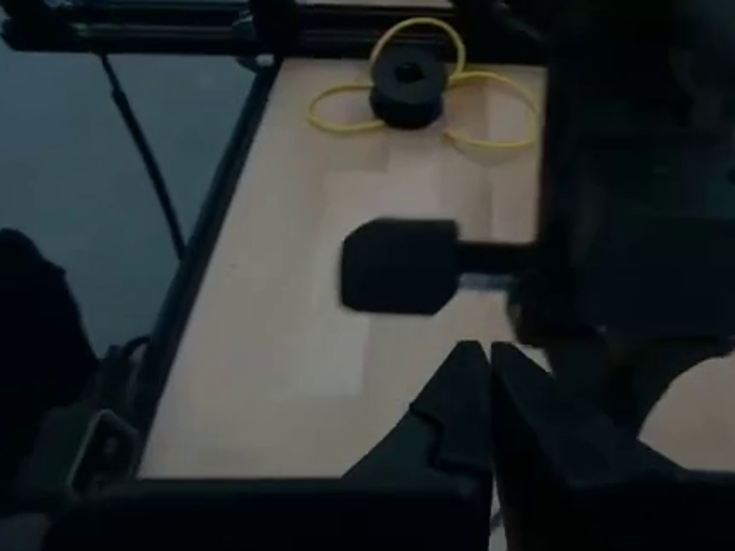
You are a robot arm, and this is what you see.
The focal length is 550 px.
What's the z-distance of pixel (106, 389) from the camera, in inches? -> 12.0 inches
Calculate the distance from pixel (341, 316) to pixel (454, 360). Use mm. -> 283 millimeters
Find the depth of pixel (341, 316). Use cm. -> 37.2 centimeters
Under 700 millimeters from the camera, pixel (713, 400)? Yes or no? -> Yes
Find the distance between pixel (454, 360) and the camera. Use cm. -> 9.1 centimeters
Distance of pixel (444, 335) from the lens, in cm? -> 35.7 centimeters
